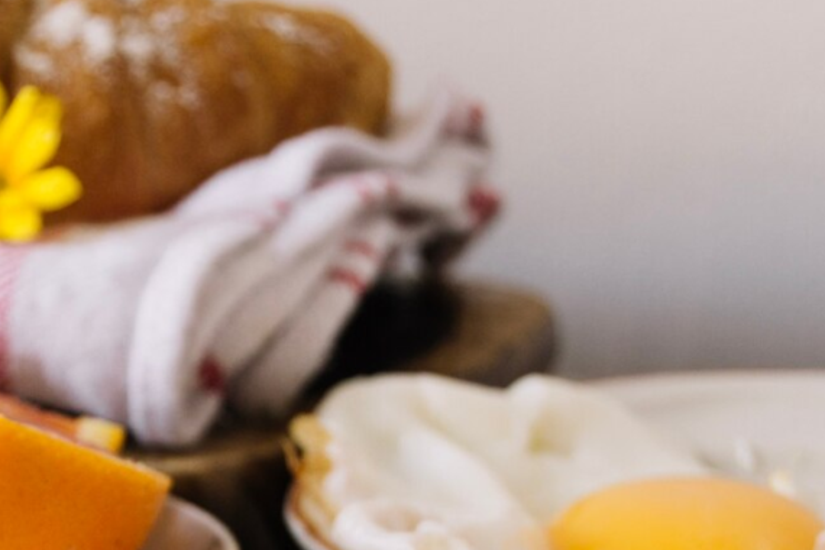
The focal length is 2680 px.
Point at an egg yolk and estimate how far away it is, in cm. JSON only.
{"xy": [686, 533], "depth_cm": 47.0}
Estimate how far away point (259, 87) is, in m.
0.587
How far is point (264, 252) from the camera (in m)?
0.523
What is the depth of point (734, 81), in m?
0.696
